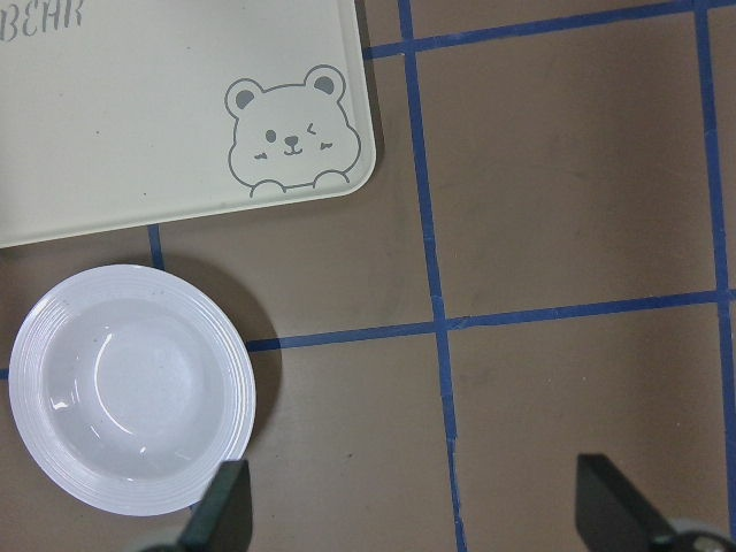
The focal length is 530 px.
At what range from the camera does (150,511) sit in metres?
0.477

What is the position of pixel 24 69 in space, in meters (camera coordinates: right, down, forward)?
(-0.306, -0.183, 0.471)

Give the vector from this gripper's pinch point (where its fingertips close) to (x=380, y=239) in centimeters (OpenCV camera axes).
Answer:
(-0.3, -8.9, 30.6)

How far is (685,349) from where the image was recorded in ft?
1.498

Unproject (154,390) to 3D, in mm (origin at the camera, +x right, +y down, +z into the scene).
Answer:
(-197, 105, 489)

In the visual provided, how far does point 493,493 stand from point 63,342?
0.407 meters

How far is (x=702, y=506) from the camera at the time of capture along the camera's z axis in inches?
18.52

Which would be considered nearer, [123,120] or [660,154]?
[660,154]

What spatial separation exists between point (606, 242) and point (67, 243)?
47.7 centimetres

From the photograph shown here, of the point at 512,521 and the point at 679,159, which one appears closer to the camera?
the point at 679,159

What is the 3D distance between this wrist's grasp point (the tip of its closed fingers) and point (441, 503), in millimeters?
365

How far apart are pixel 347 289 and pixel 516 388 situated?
17.3cm

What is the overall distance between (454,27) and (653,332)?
1.011ft

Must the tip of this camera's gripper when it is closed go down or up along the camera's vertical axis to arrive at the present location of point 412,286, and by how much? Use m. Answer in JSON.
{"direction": "up", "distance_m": 0.048}

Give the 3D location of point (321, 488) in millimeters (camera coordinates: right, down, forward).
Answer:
(-45, 196, 495)

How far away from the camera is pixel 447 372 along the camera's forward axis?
47.4cm

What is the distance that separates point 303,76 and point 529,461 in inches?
15.40

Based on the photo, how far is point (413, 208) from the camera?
0.461m

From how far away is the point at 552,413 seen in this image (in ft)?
1.547

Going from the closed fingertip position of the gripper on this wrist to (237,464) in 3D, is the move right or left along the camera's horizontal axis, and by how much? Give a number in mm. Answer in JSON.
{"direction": "left", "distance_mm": 47}

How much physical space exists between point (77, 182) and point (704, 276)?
21.67 inches

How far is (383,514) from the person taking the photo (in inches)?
19.44

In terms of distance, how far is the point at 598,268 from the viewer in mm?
455

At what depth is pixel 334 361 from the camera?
1.578 feet

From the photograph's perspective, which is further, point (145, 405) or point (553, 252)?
point (145, 405)
